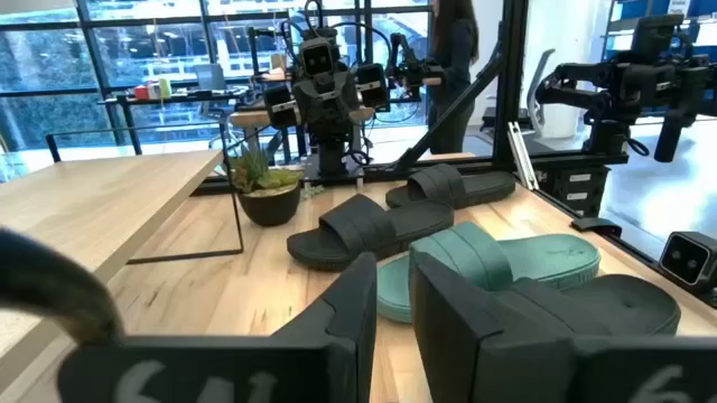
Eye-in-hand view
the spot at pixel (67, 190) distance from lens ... 31.8 cm.
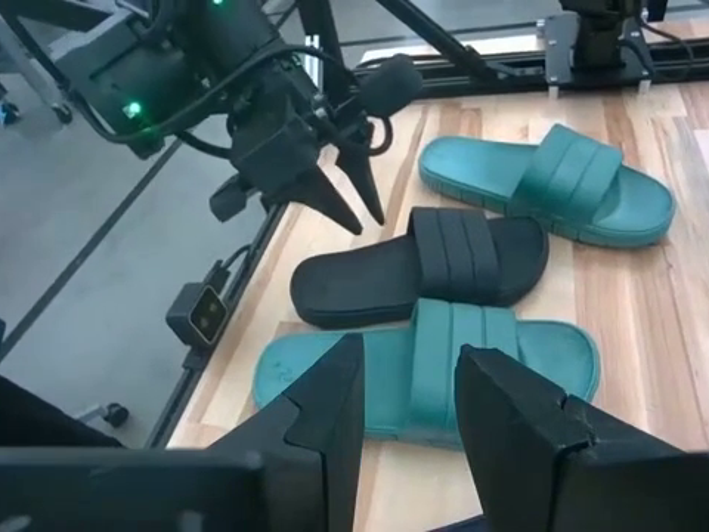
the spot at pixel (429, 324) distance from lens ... 34.4 cm.
